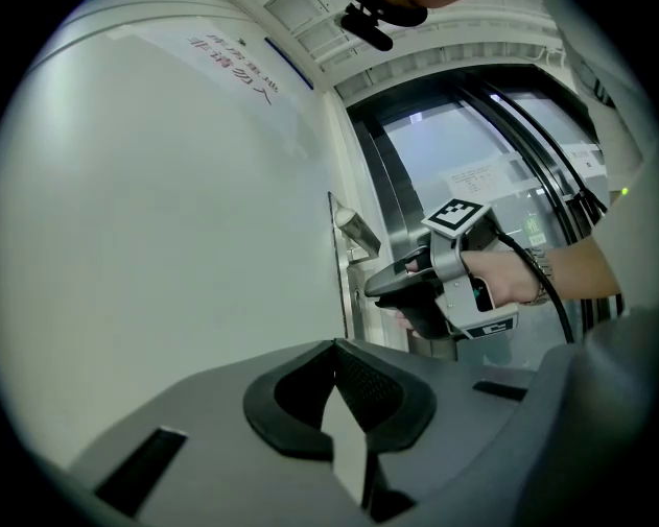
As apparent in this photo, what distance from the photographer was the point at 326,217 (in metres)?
0.261

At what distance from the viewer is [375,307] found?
29.1 cm

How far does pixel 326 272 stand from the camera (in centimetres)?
22.0

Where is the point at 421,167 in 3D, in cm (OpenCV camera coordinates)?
(49.4, -52.0, 70.0)

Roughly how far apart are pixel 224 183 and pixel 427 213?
790 mm

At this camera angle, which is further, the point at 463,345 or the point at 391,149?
the point at 391,149

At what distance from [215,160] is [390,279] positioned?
225 mm

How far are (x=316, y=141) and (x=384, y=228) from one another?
10.99 inches

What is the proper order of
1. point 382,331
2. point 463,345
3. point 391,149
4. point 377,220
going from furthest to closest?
point 391,149 → point 463,345 → point 377,220 → point 382,331

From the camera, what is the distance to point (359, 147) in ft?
1.663

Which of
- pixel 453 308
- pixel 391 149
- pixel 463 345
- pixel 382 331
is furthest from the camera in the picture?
pixel 391 149

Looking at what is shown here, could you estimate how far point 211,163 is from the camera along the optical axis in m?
0.101

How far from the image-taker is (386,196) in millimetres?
728

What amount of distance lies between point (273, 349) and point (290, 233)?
121 millimetres

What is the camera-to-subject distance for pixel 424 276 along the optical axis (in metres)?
0.164

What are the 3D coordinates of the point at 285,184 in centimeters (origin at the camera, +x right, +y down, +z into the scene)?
(-5.6, -10.2, 18.6)

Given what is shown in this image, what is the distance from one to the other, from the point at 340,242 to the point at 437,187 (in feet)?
2.360

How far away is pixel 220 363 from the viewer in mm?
79

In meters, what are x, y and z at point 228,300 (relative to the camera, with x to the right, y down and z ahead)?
(-0.071, 0.026, 0.098)

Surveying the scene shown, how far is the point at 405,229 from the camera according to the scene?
68.5 centimetres

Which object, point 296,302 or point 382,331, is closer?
point 296,302

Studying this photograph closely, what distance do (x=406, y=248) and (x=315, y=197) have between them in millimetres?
541
